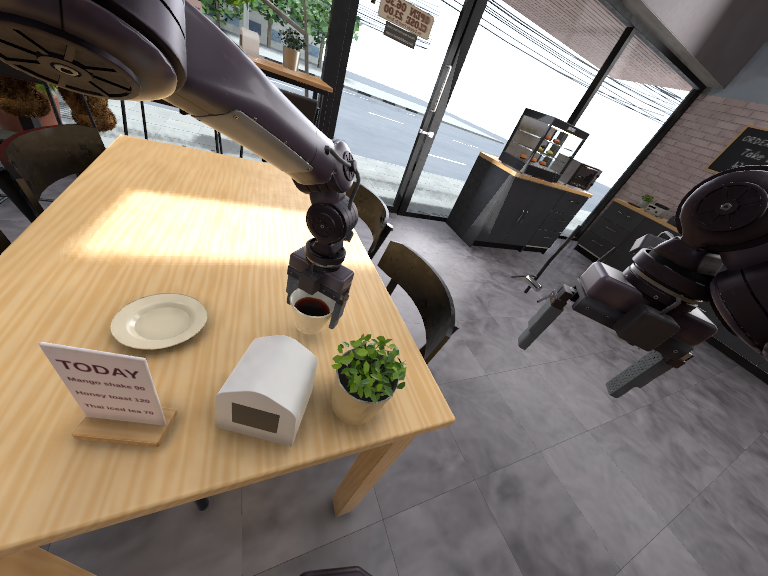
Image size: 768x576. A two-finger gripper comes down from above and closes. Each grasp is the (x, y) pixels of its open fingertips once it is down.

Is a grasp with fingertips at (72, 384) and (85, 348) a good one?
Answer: Yes

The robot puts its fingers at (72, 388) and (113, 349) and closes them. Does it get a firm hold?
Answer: Yes

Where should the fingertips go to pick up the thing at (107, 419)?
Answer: [[49, 382], [89, 347]]

